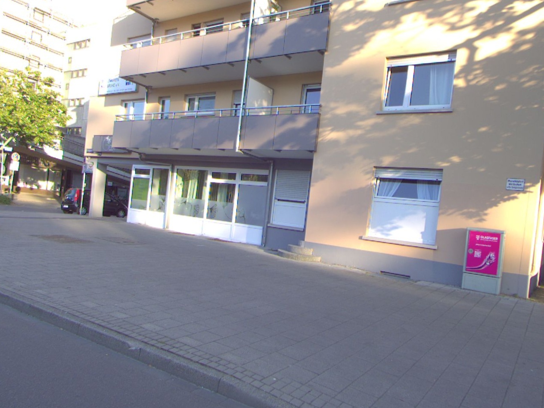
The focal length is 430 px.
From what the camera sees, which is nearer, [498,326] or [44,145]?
[498,326]

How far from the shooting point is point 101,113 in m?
20.9

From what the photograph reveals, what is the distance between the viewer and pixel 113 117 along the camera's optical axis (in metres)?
20.3

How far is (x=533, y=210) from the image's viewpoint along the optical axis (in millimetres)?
8956

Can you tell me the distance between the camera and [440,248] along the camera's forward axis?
9.97m

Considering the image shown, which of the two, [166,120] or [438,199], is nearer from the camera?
[438,199]

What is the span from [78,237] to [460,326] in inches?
414

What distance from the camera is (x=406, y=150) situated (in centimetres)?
1061

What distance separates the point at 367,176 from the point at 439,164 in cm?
185

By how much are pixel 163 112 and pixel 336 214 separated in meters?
10.4

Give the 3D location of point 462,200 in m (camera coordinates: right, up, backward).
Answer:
(4.42, 0.06, -9.77)

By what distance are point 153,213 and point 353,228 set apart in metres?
10.2

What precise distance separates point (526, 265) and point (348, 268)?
413 centimetres

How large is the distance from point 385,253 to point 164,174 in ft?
37.6

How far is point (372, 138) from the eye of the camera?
11200mm

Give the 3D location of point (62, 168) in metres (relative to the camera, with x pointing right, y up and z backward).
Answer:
(-22.82, 3.70, -47.29)

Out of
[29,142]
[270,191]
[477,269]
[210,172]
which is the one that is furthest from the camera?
[29,142]

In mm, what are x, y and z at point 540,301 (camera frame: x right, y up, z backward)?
(5814, -2035, -8944)

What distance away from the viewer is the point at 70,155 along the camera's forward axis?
1564 inches

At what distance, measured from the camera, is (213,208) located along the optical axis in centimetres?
1660

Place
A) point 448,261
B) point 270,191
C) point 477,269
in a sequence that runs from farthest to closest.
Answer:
point 270,191 → point 448,261 → point 477,269

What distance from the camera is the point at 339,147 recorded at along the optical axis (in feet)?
38.4

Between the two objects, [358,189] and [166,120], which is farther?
[166,120]
